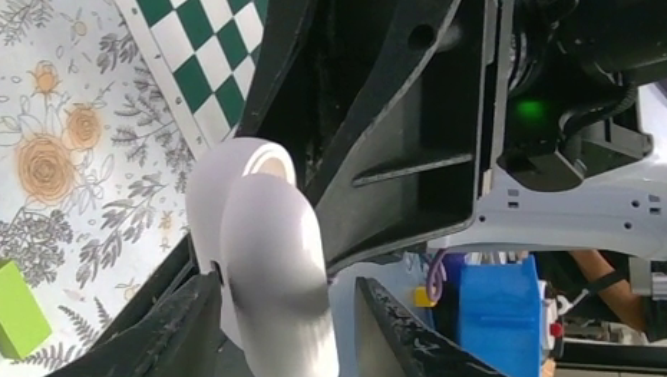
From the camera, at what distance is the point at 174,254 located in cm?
45.6

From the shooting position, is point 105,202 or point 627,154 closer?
point 627,154

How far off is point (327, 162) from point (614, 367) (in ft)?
16.12

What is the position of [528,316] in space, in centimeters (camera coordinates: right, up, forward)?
(28.0, -18.5, 90.3)

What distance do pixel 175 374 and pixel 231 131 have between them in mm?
459

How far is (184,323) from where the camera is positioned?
0.341 feet

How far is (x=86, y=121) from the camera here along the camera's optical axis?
39.0 cm

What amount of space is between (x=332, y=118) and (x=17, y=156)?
0.722ft

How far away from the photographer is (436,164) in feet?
0.64

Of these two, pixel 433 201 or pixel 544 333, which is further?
pixel 544 333

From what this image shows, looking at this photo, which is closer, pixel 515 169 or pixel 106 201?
pixel 515 169

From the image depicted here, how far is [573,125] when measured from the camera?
30.5 cm

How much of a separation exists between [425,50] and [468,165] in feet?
0.14

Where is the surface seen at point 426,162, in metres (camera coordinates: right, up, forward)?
(0.028, 0.008, 0.194)

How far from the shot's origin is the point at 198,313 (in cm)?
11.3

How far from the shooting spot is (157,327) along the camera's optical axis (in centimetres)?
10.2

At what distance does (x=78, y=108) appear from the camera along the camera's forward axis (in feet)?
1.26

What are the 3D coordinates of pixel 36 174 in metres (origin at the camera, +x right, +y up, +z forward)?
(-0.175, 0.008, 0.352)

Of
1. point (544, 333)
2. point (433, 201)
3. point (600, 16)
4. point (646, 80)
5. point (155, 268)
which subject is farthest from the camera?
point (544, 333)

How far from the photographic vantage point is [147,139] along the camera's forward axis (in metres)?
0.44

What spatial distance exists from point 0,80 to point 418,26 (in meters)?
0.26

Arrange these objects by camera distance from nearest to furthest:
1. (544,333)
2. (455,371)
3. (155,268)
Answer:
(455,371), (155,268), (544,333)

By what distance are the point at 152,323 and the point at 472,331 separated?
89.3 cm
